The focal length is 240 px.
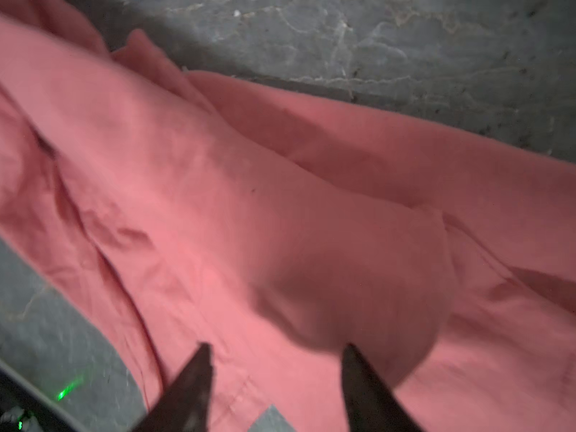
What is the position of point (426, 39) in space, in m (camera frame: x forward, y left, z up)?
(0.122, -0.068, 0.081)

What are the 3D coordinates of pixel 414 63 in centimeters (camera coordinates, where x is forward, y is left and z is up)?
(12.5, -6.3, 7.2)

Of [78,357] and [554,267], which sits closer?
[554,267]

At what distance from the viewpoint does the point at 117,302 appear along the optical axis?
19.0 cm

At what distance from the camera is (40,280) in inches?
9.29

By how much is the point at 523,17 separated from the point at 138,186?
192 mm

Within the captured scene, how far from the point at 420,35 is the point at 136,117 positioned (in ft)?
0.474

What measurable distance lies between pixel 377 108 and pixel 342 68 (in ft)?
0.092

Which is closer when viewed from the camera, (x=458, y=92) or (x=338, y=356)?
(x=338, y=356)

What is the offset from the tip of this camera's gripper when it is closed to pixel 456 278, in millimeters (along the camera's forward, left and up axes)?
(26, -86, 22)

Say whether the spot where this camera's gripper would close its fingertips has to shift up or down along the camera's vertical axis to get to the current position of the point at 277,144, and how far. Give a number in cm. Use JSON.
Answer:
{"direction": "up", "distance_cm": 8.9}

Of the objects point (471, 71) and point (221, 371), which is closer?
point (471, 71)

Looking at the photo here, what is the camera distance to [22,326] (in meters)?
0.257

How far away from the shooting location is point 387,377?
0.094 meters

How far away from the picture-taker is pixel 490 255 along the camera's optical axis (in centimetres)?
11.9

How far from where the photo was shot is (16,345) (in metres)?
0.265

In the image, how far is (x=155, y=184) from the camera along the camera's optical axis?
4.52 inches

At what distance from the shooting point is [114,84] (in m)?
0.117

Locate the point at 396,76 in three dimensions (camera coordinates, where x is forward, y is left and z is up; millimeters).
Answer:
(128, -56, 68)

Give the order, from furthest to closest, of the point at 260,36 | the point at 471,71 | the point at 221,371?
the point at 221,371, the point at 260,36, the point at 471,71

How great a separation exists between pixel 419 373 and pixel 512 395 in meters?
0.044

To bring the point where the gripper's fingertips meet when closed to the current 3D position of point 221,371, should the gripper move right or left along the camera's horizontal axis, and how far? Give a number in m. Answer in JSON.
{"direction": "left", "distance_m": 0.045}

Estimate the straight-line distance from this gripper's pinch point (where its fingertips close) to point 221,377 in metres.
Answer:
0.119

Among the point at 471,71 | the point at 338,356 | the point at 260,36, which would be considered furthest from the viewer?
the point at 260,36

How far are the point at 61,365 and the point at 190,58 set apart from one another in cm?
31.5

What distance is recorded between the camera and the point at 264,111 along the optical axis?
13.9 cm

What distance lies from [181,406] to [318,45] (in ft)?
0.527
